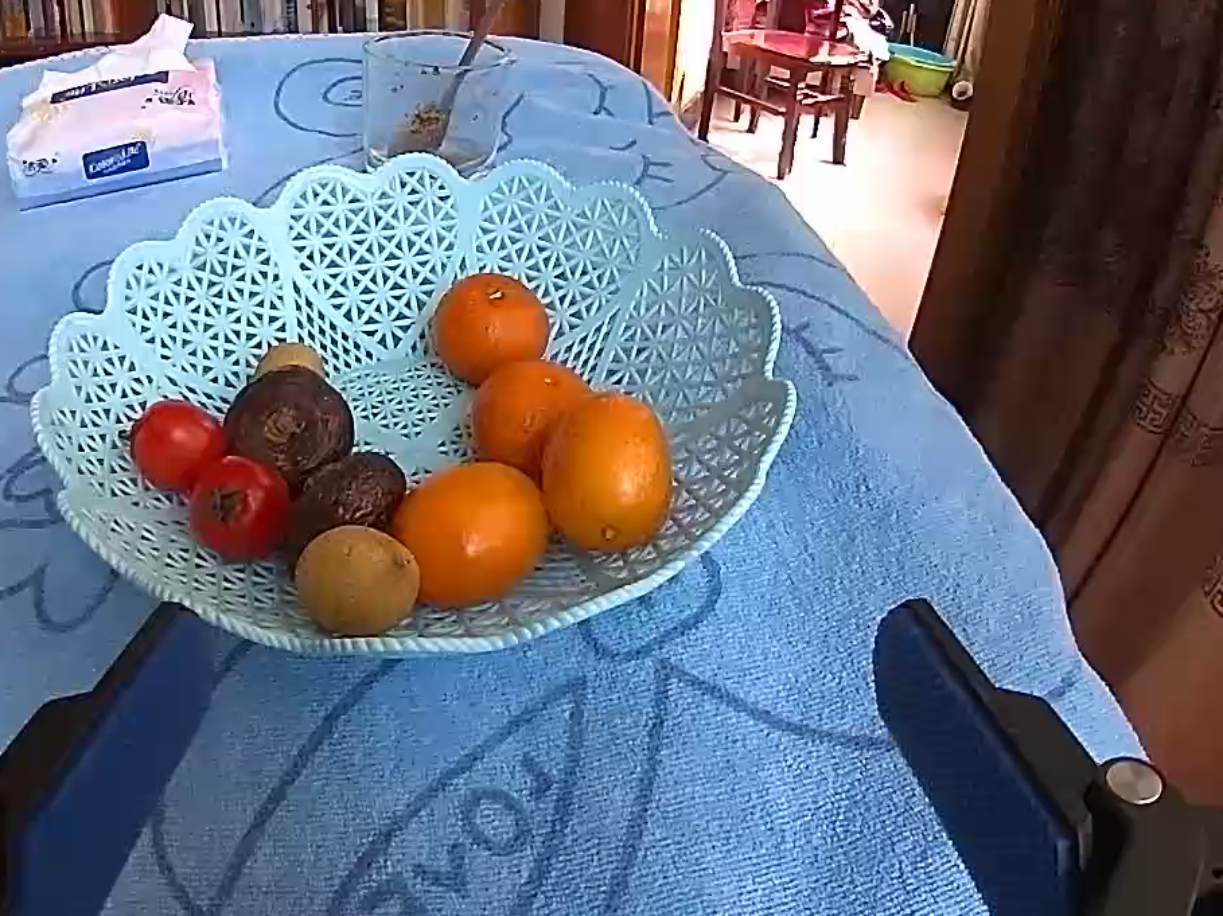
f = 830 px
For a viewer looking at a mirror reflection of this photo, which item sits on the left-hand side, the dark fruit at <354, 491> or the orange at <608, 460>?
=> The orange.
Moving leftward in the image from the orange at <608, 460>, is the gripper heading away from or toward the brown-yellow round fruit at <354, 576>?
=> Toward.
